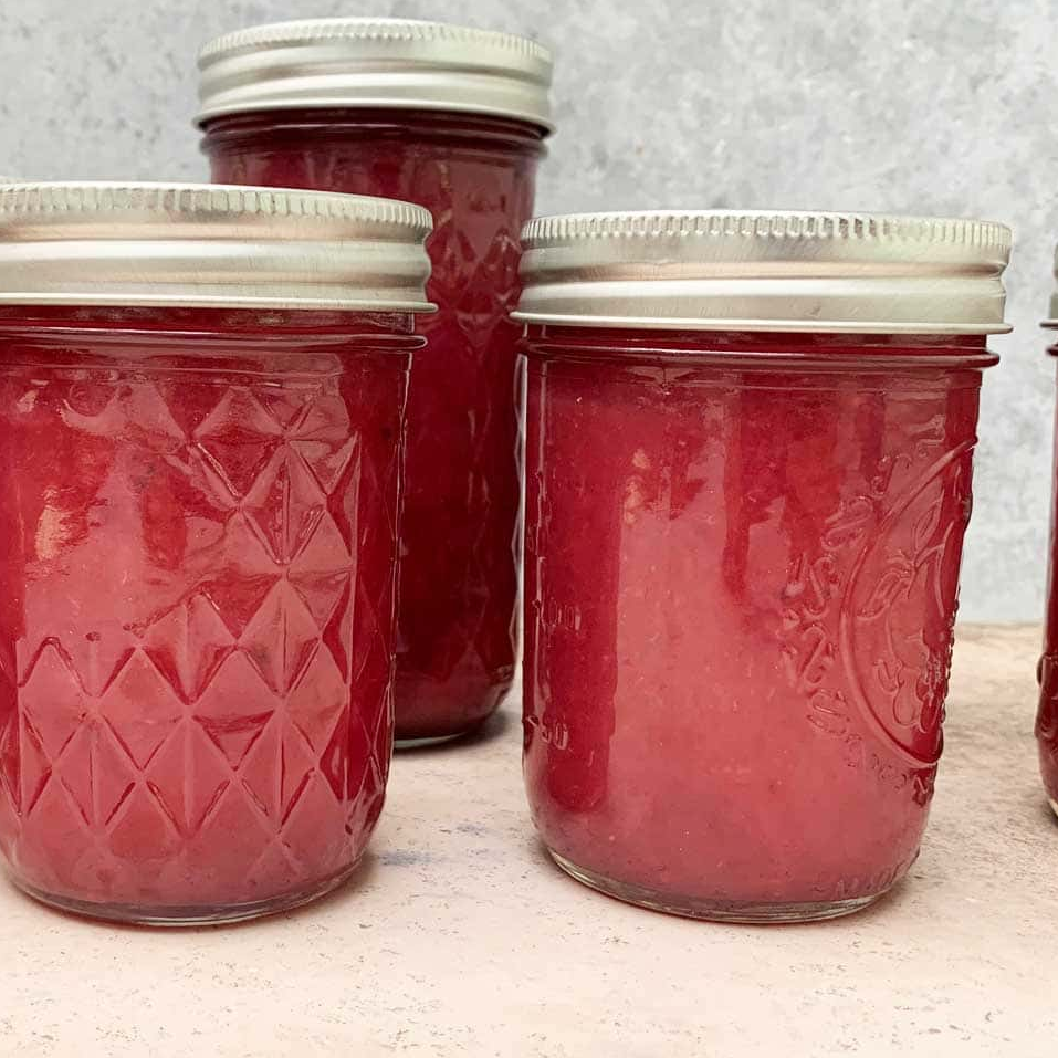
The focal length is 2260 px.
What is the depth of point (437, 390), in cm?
40.6
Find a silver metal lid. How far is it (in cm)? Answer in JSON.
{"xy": [179, 247], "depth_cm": 30.9}
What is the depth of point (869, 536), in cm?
32.5
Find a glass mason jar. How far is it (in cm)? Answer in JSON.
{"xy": [181, 534], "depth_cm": 31.9}
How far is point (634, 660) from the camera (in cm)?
33.5
